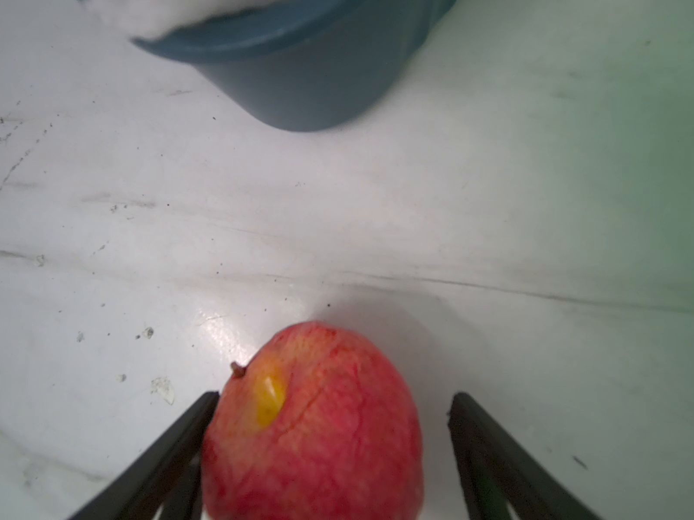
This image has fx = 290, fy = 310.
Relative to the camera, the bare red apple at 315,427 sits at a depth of 6.2 cm.
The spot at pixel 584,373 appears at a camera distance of 10.2 cm.
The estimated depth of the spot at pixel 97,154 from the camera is 14.1 cm.
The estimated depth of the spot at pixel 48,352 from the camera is 13.8 cm.
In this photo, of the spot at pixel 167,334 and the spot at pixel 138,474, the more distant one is the spot at pixel 167,334.
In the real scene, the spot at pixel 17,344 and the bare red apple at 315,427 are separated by 17.9 cm, point to point.
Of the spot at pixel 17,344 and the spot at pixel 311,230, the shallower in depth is the spot at pixel 311,230.
